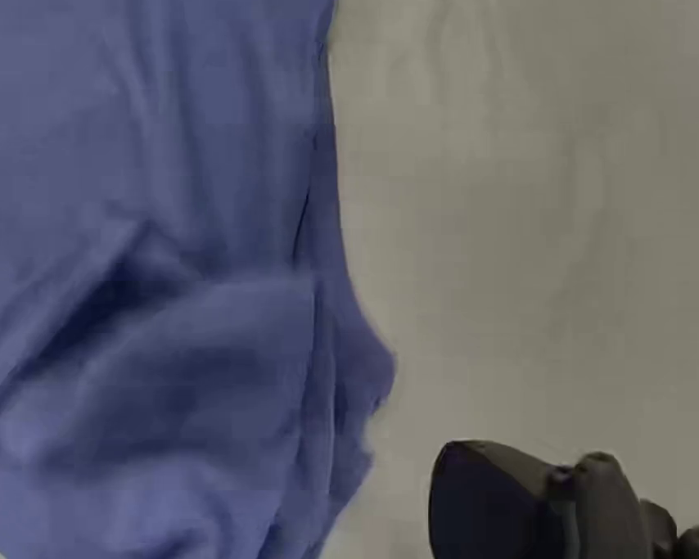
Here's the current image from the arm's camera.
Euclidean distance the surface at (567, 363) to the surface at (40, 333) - 21 cm
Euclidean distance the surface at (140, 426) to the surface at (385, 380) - 9 cm
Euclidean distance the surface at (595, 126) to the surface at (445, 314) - 14 cm
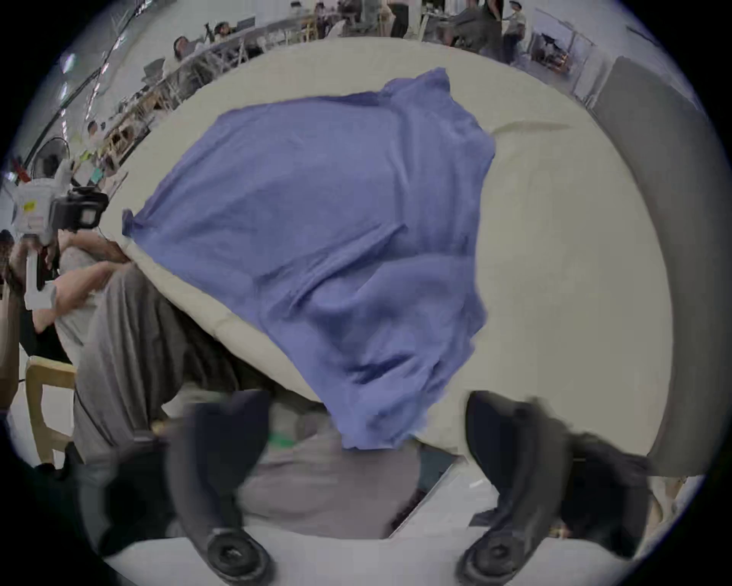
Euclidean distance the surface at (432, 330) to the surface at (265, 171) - 27 cm
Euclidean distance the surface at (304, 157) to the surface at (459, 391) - 31 cm
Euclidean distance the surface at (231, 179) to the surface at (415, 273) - 28 cm
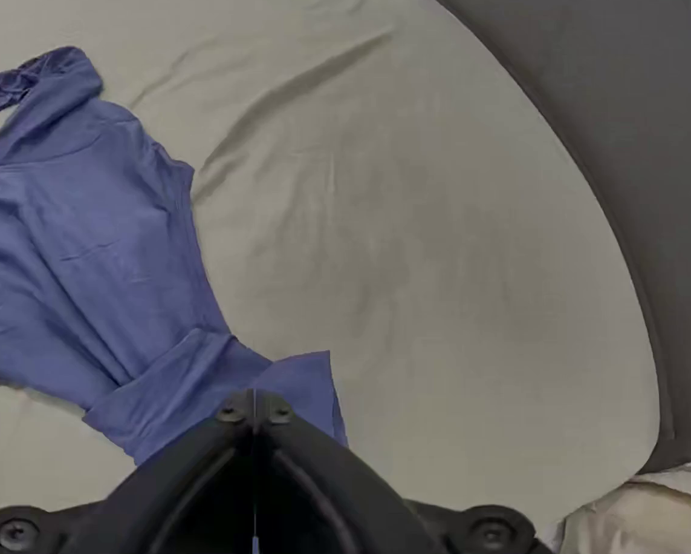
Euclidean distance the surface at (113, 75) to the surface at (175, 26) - 19 cm
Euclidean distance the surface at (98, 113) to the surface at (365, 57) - 43 cm
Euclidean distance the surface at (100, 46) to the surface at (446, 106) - 57 cm
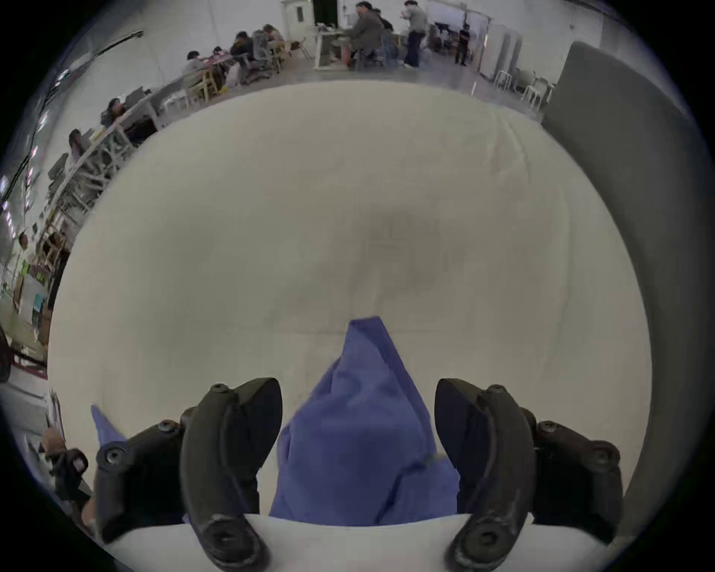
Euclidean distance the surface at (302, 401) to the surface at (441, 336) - 14 cm
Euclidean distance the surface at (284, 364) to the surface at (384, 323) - 10 cm
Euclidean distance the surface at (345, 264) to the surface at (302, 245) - 5 cm
